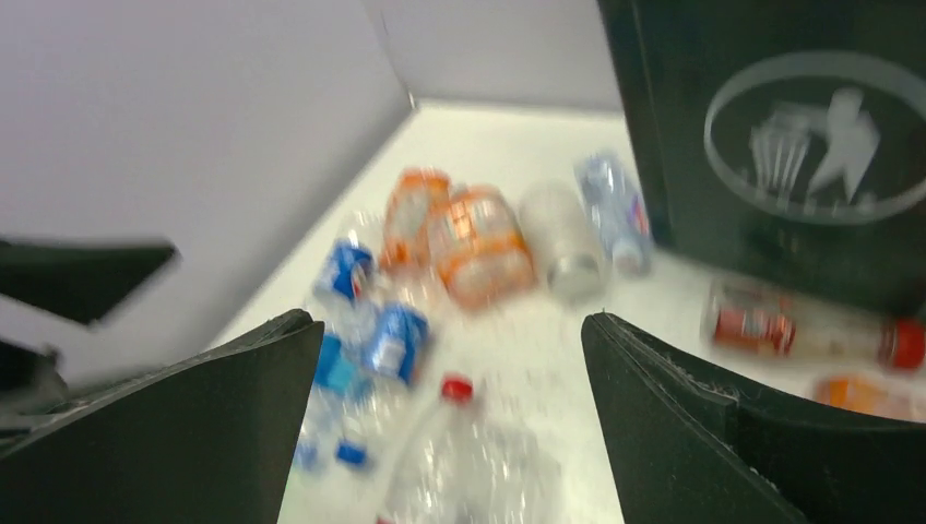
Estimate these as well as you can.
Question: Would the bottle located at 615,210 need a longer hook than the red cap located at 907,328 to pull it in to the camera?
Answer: yes

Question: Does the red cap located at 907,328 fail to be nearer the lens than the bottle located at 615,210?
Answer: no

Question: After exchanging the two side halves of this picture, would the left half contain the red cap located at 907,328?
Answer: yes

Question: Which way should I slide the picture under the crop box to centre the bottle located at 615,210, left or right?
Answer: left

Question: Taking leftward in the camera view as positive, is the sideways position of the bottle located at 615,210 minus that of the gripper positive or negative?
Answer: negative

